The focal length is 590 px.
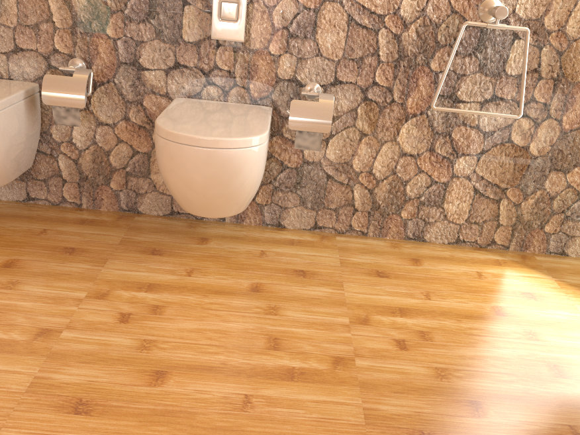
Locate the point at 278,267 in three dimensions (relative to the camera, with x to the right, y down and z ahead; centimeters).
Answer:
(-4, 18, 214)

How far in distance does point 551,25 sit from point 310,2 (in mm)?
859

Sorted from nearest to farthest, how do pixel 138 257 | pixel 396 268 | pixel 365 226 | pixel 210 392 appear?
pixel 210 392
pixel 138 257
pixel 396 268
pixel 365 226

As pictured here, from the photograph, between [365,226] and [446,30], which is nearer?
[446,30]

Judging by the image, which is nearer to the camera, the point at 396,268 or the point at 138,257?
the point at 138,257

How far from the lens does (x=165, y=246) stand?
2.19 metres

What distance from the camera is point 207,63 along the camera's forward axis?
7.13 ft

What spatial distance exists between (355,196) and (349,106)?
1.21 ft

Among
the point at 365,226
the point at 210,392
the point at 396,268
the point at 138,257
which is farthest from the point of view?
the point at 365,226

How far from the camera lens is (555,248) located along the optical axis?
2458 millimetres

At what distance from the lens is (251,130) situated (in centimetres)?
189

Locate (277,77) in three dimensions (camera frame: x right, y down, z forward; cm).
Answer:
(-5, -52, 219)

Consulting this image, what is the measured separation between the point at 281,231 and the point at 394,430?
1144 millimetres

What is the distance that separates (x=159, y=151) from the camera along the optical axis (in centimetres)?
186

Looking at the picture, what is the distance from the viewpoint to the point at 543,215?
2.40 metres

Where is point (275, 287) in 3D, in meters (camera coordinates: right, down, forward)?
(-0.05, 0.24, 2.00)

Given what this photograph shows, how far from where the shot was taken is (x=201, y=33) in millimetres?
2130

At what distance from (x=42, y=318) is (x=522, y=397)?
137cm

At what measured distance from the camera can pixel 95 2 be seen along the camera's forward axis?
82.3 inches

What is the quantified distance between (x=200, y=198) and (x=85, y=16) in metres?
0.82

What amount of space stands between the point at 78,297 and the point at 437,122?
1.43 meters

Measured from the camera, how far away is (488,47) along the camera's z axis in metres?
2.15

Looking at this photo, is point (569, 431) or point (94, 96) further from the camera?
point (94, 96)
